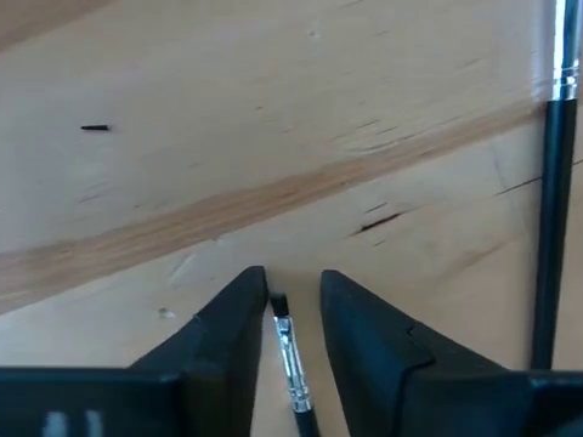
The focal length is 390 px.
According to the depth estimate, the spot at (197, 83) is 0.079 m from the camera.
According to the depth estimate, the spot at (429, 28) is 0.083 m from the camera.
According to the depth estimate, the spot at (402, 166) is 0.088 m from the camera.
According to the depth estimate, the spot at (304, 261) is 0.092 m from the camera.
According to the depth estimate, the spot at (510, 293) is 0.102 m from the camera.
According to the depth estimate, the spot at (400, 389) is 0.063 m from the camera.
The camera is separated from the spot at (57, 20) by 0.072 m.
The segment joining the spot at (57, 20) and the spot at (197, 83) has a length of 0.029 m.
